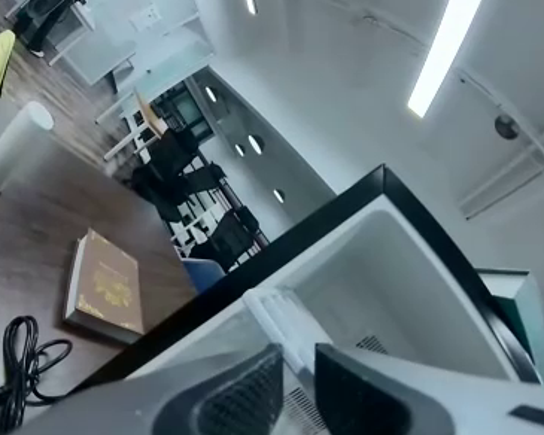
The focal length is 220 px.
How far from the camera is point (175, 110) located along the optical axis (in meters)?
4.227

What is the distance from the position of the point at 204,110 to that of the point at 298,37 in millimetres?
2302

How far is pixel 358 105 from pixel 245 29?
100.23 inches

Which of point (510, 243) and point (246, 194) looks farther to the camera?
point (246, 194)

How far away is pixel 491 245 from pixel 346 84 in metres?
2.826

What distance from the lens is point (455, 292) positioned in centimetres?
13.3

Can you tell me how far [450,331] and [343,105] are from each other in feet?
10.695

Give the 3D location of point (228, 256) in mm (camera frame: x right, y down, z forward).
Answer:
(-412, 369, 2103)

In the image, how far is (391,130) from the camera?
100.36 inches

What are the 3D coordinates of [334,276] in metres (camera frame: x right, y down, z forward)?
(0.096, 0.091, 0.330)

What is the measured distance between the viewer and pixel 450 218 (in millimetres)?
2130

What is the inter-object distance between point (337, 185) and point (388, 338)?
2.447 meters

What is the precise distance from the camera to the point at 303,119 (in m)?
2.974

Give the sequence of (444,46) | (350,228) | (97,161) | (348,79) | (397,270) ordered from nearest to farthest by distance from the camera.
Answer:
(350,228) < (397,270) < (444,46) < (97,161) < (348,79)

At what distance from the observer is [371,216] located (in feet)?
0.555

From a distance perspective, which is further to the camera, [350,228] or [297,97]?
[297,97]

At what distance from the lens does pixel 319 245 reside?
0.162 meters

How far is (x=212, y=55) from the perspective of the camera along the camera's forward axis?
3.703 m

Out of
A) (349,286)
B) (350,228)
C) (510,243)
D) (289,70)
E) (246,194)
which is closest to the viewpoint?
(350,228)

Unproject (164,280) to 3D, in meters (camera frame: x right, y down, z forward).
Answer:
(-0.300, 0.171, 0.589)

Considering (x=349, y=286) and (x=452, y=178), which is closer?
(x=349, y=286)

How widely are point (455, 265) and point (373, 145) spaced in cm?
286.3

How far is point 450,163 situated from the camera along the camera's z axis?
6.810 feet
